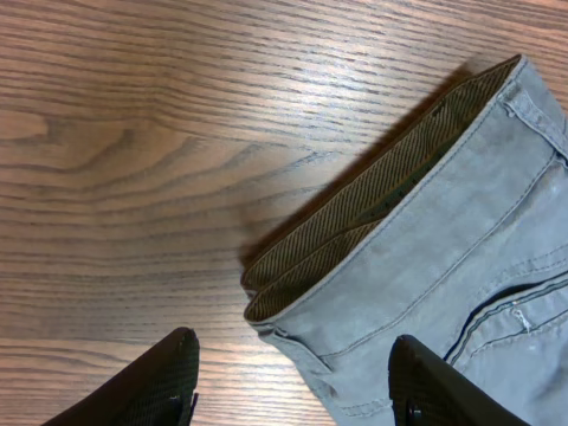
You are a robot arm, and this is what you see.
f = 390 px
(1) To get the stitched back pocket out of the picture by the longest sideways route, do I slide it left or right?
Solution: Left
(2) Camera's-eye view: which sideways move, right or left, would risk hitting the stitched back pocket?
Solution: Right
